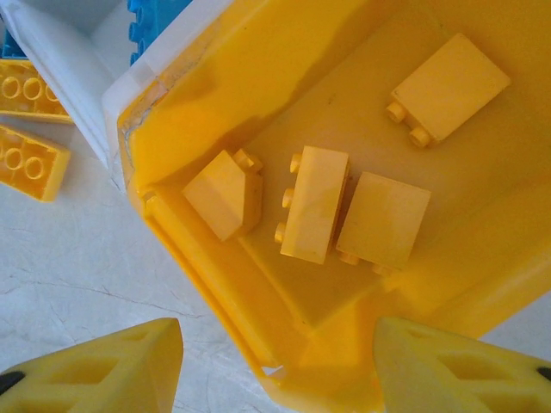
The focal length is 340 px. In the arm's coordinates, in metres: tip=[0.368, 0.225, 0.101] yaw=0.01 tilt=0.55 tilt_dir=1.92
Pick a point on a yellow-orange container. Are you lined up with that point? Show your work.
Yellow-orange container: pixel (281, 77)
Spot straight below the gripper: (308, 284)
Offset right in the image ≈ -0.006 m
Offset up in the image ≈ 0.096 m
Image right, in the arm's axes = (cos(yaw), sin(yaw)) = (cos(0.01), sin(0.01)) = (1.000, 0.010)
Image up, in the arm's axes = (-sin(yaw), cos(yaw)) = (-0.010, 1.000)
Move = offset right * image right + offset up * image up = -0.006 * (1.000, 0.010) + 0.096 * (-0.010, 1.000) = (-0.007, 0.096) m
New position = tip + move = (0.368, 0.225) + (-0.007, 0.096) = (0.361, 0.321) m
Distance to move = sqrt((-0.007)^2 + 0.096^2) = 0.096 m
Lined up (within 0.02 m)? 0.096 >= 0.02, so no
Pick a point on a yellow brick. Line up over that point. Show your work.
Yellow brick: pixel (458, 81)
Spot straight below the gripper: (308, 284)
Offset right in the image ≈ 0.069 m
Offset up in the image ≈ 0.092 m
Image right, in the arm's axes = (cos(yaw), sin(yaw)) = (cos(0.01), sin(0.01)) = (1.000, 0.010)
Image up, in the arm's axes = (-sin(yaw), cos(yaw)) = (-0.010, 1.000)
Move = offset right * image right + offset up * image up = 0.069 * (1.000, 0.010) + 0.092 * (-0.010, 1.000) = (0.068, 0.093) m
New position = tip + move = (0.368, 0.225) + (0.068, 0.093) = (0.436, 0.318) m
Distance to move = sqrt(0.068^2 + 0.093^2) = 0.115 m
Lined up before the move (within 0.02 m)? 0.115 >= 0.02, so no
